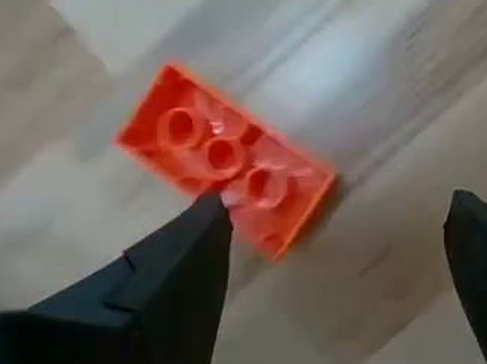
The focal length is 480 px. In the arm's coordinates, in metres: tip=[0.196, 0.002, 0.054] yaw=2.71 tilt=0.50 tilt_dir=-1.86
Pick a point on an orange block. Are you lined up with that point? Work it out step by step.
Orange block: pixel (225, 157)
Going straight down, the gripper lands at: (335, 214)
Gap right in the image ≈ -0.033 m
Gap up in the image ≈ 0.018 m
Image right, in the arm's axes = (cos(yaw), sin(yaw)) = (cos(2.71), sin(2.71)) = (-0.908, 0.418)
Image up, in the arm's axes = (-sin(yaw), cos(yaw)) = (-0.418, -0.908)
Move = gap right × image right + gap up × image up = -0.033 × (-0.908, 0.418) + 0.018 × (-0.418, -0.908) = (0.022, -0.030) m
Target = tip + move = (0.196, 0.002) + (0.022, -0.030) = (0.218, -0.028) m
Length of the move = √(0.022² + (-0.030)²) = 0.037 m
Lined up (within 0.02 m)? 0.037 ≥ 0.02, so no
